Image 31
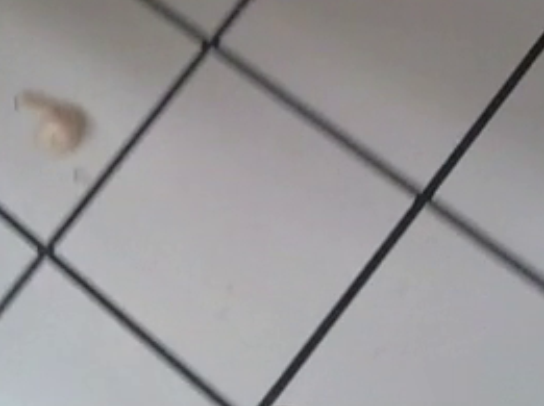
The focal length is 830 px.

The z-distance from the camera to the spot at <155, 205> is 12.0 inches.
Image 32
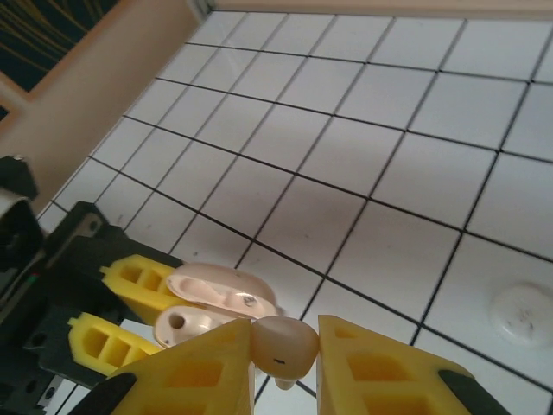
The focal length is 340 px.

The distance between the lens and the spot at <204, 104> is 22.5 inches.
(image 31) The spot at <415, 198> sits 11.4 inches from the camera.
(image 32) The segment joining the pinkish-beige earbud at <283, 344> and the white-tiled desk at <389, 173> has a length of 13.3 inches.
